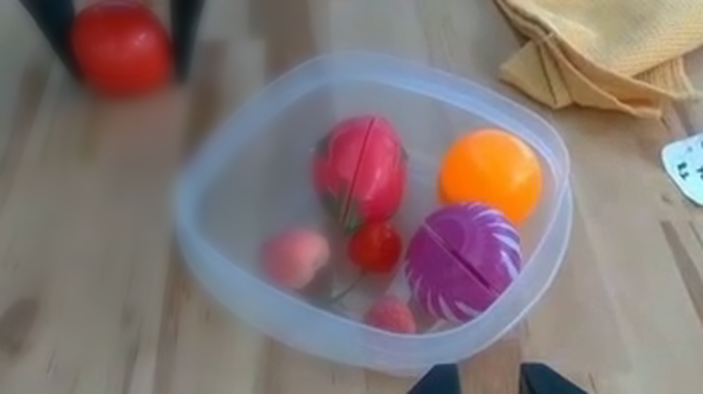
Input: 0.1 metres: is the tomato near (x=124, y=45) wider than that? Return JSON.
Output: {"result": false}
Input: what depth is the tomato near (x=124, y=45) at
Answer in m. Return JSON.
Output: {"result_m": 0.380}
